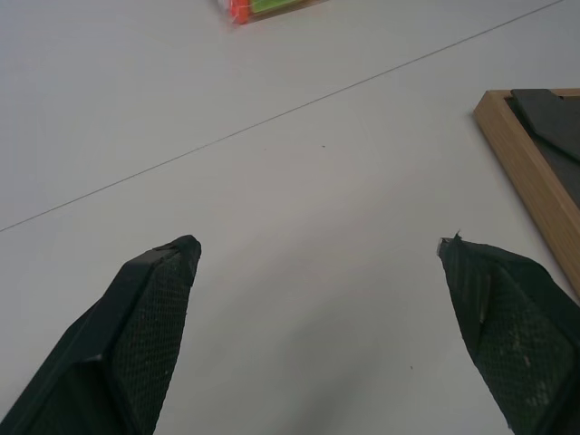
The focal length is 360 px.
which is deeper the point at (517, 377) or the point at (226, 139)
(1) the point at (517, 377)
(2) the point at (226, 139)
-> (2) the point at (226, 139)
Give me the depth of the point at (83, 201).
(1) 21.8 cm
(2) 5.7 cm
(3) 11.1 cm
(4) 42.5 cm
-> (1) 21.8 cm
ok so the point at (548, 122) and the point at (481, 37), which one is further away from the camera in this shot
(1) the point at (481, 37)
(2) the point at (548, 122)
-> (1) the point at (481, 37)
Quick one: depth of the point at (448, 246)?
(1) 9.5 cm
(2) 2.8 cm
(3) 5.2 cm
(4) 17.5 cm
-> (1) 9.5 cm
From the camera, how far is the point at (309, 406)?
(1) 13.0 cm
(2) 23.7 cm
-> (1) 13.0 cm
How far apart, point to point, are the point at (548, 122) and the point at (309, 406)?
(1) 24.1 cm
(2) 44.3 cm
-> (1) 24.1 cm
